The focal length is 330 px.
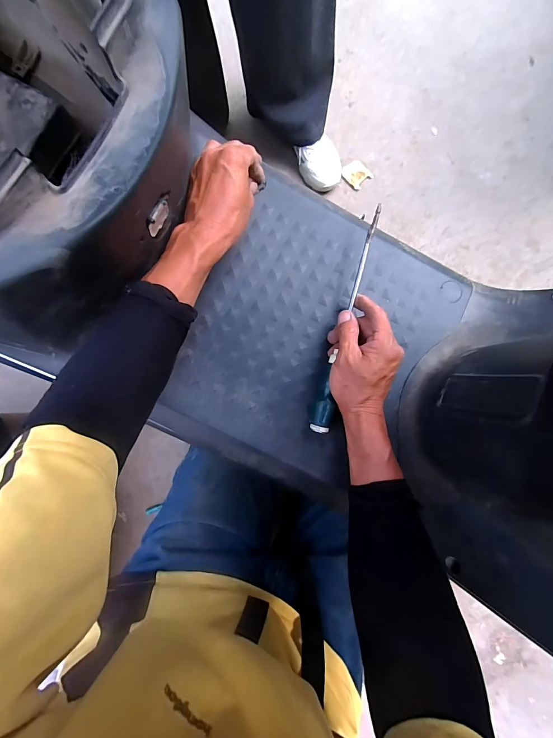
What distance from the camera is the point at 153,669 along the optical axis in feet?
0.79

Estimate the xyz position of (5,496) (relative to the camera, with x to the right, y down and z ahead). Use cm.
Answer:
(-17.3, 8.1, 21.3)

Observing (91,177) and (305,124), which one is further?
(305,124)

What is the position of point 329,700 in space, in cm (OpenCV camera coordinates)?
(6.8, 42.0, 42.3)

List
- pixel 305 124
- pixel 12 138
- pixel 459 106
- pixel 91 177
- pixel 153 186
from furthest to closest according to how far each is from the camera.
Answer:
1. pixel 459 106
2. pixel 305 124
3. pixel 12 138
4. pixel 153 186
5. pixel 91 177

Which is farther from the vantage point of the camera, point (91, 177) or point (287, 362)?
point (287, 362)

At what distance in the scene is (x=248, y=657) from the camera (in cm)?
31.4

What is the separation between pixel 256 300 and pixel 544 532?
38.4cm

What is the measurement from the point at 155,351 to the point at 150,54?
0.752 ft

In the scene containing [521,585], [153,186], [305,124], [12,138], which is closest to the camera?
[153,186]

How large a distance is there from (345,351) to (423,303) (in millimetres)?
160

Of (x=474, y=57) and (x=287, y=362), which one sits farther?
(x=474, y=57)

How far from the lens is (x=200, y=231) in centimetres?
35.5

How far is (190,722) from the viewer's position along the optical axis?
22.0cm

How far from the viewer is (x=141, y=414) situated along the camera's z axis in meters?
0.33

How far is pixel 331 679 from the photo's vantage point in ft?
1.44

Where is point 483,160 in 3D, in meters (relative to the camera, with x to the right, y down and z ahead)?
(0.501, -0.504, 0.806)

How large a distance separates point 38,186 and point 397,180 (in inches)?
32.17

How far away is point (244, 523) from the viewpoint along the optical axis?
0.54 m

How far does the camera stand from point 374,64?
828mm

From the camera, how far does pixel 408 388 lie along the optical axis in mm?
447

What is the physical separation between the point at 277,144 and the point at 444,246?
19.24 inches

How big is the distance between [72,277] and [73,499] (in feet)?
0.55
